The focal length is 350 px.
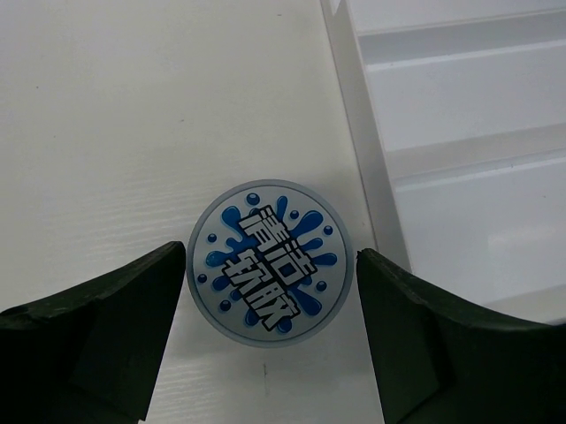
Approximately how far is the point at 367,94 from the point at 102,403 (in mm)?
173

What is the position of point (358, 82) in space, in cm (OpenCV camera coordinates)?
(4.2, -7.3, 19.0)

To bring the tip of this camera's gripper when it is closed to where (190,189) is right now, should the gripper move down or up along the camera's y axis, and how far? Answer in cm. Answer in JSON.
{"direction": "up", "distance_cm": 3.1}

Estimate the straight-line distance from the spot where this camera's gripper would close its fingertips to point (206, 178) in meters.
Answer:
0.07

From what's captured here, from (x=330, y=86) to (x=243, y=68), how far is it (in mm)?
54

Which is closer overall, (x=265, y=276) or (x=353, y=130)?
(x=265, y=276)

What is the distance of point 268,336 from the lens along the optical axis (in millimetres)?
137

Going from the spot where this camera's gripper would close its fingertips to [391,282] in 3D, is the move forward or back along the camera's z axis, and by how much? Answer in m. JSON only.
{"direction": "back", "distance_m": 0.047}

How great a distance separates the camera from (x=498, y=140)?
0.709 ft

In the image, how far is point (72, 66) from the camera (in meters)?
0.20

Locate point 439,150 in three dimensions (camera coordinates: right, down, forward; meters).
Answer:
(0.096, -0.040, 0.211)

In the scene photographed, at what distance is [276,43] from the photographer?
0.21 metres

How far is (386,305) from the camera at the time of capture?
0.11 metres

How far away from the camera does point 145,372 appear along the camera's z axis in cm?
11.0

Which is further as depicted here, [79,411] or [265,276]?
[265,276]

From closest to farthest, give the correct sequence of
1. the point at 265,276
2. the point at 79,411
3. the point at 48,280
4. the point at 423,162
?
1. the point at 79,411
2. the point at 265,276
3. the point at 48,280
4. the point at 423,162

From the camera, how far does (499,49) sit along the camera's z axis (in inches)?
8.91

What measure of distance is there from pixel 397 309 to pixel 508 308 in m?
0.15

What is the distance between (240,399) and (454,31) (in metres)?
0.25

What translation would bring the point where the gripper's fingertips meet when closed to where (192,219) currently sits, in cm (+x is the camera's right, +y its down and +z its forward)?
(-4.5, -1.4, 4.7)

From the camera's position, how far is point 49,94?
0.20 metres

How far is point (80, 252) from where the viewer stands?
0.619 feet

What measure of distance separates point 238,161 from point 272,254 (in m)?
0.08

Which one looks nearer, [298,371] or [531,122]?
[298,371]

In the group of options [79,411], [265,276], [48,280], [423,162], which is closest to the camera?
[79,411]

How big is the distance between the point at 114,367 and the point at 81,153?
0.15 metres

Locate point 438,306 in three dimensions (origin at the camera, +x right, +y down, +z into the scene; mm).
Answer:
(37, 22, 83)
